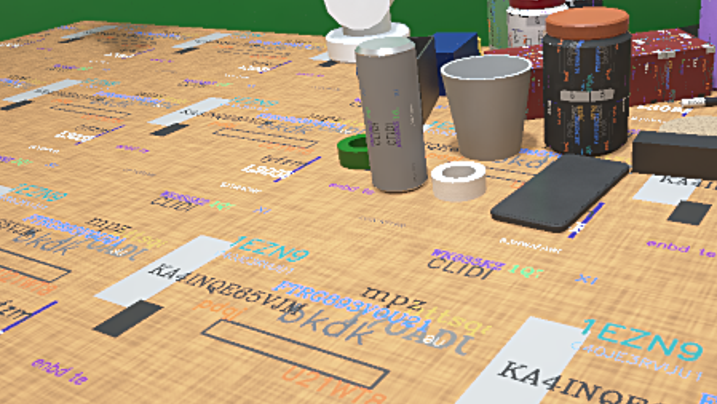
How far does the jar at column 586, row 80 lie from the point of view of this shot?
A: 708 mm
B: 1281 mm
A
Let me check the distance from the cup at column 487, row 104 to pixel column 495, row 315.
A: 281 mm
B: 1324 mm
C: 2873 mm
D: 610 mm
A
Find how much deeper pixel column 230, row 35 is than pixel column 695, row 176 in this image.
A: 802 mm
B: 184 mm
C: 88 mm
D: 384 mm
A
The block at column 684, row 155: less than 300 mm from camera?
A: Yes
B: No
B
Is pixel column 2, row 304 farther from the camera than pixel column 371, row 31?
A: No
B: Yes
A
which is deeper the cup at column 487, row 104 or pixel column 495, row 315
A: the cup at column 487, row 104
B: pixel column 495, row 315
A
Report the depth value at pixel column 475, row 171.
A: 2215 mm
B: 398 mm
C: 1250 mm
D: 705 mm
D
